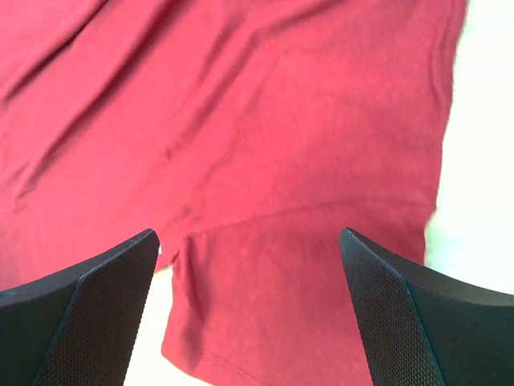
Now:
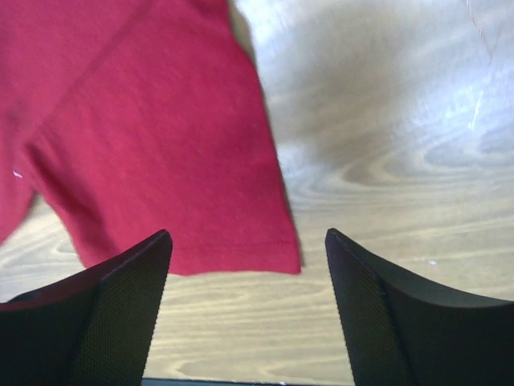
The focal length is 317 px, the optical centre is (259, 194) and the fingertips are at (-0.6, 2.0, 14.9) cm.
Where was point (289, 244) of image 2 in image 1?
out of view
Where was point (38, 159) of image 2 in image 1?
[190, 251]
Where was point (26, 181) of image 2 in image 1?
[163, 259]
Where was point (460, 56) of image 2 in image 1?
out of view
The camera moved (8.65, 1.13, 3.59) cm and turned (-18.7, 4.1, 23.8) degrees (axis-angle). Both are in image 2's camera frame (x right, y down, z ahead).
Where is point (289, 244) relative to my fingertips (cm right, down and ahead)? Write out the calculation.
Same point in image 1: out of view, so can't triangulate
Depth by eye ≈ 20.5 cm
Right of the camera = (x - centre x) × depth / focal length = (289 - 259) × 20.5 / 317 = 1.9 cm
Down from the camera = (y - centre y) × depth / focal length = (244 - 194) × 20.5 / 317 = 3.2 cm
Offset = (right, down, depth) - fingertips = (1.9, 3.2, 20.5) - (-0.6, 2.0, 14.9) = (2.5, 1.2, 5.6) cm
Between the fingers? no
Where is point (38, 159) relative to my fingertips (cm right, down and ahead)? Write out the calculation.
Same point in image 1: (190, 251)
Lens distortion: small
With the camera's turn undone = (190, 251) rotated by (18.7, -4.1, -23.8) degrees = (176, 177)
Shift in x = 176 - 38 = 138 px
Pixels from centre = 176 - 259 = -83 px
Depth = (focal length × move right - pixels from centre × move ahead) / shift = (317 × 8.65 - (-83) × 3.59) / 138 = (2742.05 - (-297.97)) / 138 = 3040.02 / 138 = 22.0 cm
Right of the camera ≈ -15.5 cm
Down from the camera ≈ -2.5 cm
Offset = (right, down, depth) - fingertips = (-15.5, -2.5, 22.0) - (-0.6, 2.0, 14.9) = (-14.9, -4.5, 7.1) cm
Between the fingers? no
